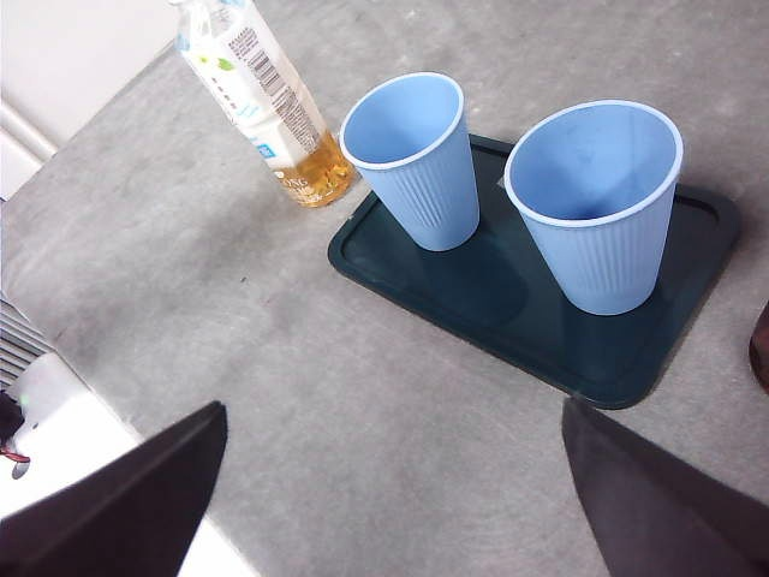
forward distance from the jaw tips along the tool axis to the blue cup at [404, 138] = 29.4 centimeters.
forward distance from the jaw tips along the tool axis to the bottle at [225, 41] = 28.0 centimeters.
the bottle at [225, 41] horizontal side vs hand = Left.
